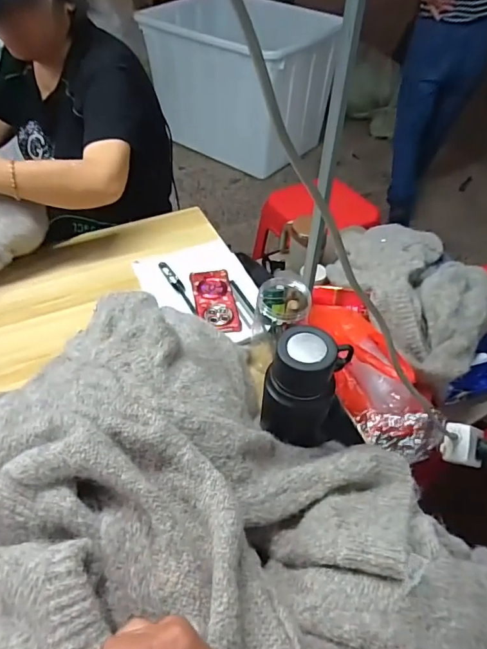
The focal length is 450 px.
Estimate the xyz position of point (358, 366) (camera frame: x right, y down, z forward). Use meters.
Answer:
(0.204, 0.077, 0.797)

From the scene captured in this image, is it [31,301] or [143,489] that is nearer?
[143,489]

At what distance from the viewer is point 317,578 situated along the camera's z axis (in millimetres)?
385

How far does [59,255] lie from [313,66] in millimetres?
1834

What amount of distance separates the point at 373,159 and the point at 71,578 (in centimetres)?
269.1

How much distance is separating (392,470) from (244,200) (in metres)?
2.01

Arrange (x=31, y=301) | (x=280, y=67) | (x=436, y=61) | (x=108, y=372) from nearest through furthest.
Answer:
(x=108, y=372) < (x=31, y=301) < (x=436, y=61) < (x=280, y=67)

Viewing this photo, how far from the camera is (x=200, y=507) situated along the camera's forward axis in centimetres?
39.5

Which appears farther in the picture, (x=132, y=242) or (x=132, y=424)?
(x=132, y=242)

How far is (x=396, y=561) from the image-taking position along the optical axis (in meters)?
0.38

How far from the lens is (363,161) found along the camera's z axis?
8.466 feet

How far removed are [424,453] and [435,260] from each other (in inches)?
21.36

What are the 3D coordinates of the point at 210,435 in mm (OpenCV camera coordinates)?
(-33, 114, 446)

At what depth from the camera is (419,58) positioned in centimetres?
187.2

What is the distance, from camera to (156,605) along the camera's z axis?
1.082 ft

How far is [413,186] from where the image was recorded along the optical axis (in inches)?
84.10

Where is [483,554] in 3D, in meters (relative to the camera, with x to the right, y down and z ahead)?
(0.306, 0.293, 0.556)

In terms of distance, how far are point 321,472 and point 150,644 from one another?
0.893ft

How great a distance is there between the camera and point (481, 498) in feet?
4.25

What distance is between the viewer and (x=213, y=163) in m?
2.59

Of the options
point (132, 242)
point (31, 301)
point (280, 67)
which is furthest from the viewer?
point (280, 67)

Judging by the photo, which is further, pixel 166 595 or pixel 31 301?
pixel 31 301

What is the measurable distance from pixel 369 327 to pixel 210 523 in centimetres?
58.8
